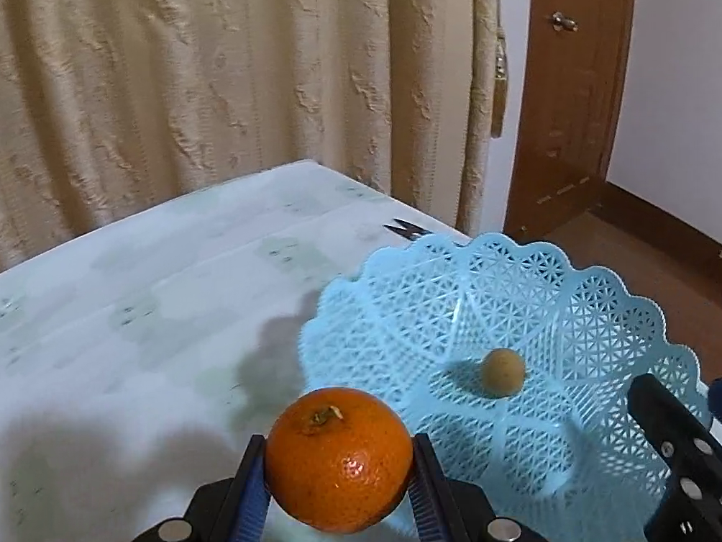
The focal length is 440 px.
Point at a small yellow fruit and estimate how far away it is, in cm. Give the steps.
Position in the image: (501, 369)
Endpoints: (503, 348), (503, 396)
Span in pixels = 396 − 348 = 48 px
Actual span ≈ 2.7 cm
Distance from the camera = focal length × actual span ÷ span in pixels = 440 × 2.7 ÷ 48 = 24.8 cm
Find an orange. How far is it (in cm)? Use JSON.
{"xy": [337, 457], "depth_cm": 9.8}
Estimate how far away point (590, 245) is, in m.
1.824
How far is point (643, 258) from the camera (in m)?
1.757
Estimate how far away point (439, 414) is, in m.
0.239
